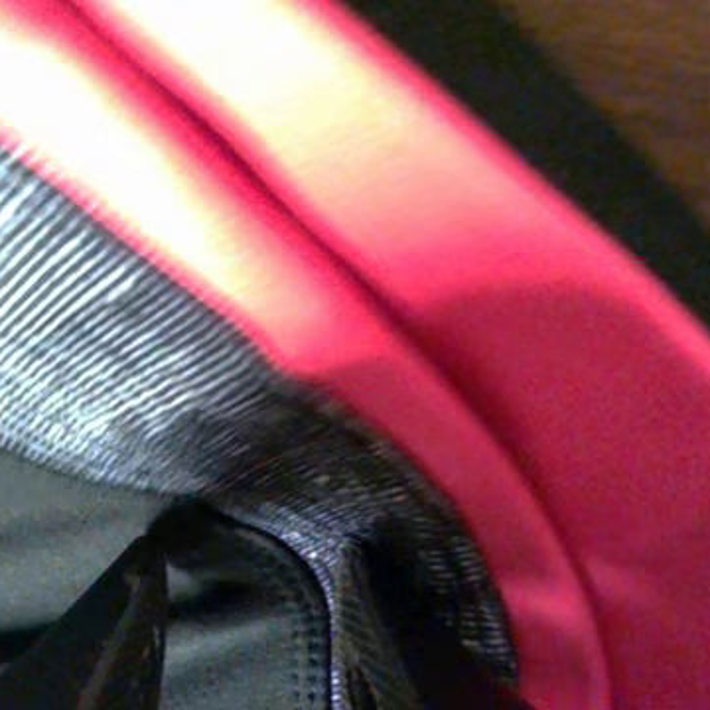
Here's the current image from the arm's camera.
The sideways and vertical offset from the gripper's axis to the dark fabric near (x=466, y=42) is 3cm to the right and 7cm up.
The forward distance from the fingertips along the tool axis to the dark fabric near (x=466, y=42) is 2cm.
